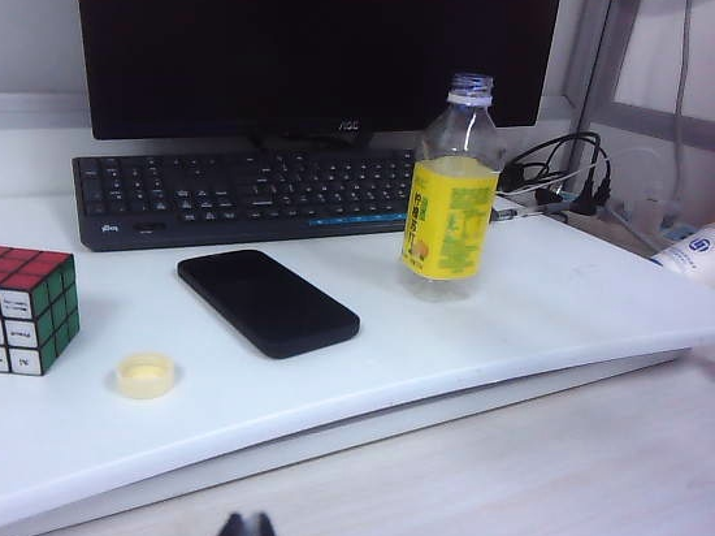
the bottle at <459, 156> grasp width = 6.1 cm.
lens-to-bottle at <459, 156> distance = 43.2 cm.
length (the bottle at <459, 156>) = 15.4 cm.
